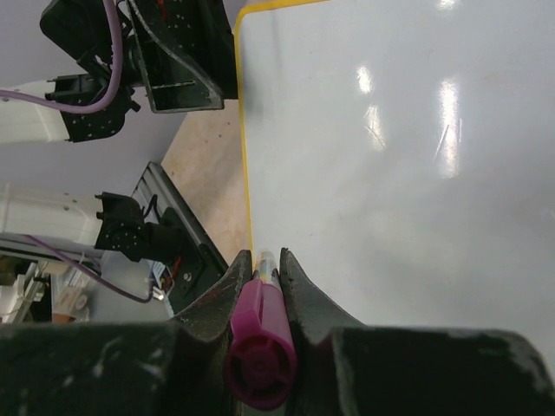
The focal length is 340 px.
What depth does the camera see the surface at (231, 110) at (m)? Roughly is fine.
0.62
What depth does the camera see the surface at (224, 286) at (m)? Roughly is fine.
0.10
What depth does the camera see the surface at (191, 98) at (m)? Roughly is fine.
0.31
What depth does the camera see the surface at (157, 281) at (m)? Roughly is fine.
0.63
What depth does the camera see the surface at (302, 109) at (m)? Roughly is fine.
0.26
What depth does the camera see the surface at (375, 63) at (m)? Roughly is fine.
0.21
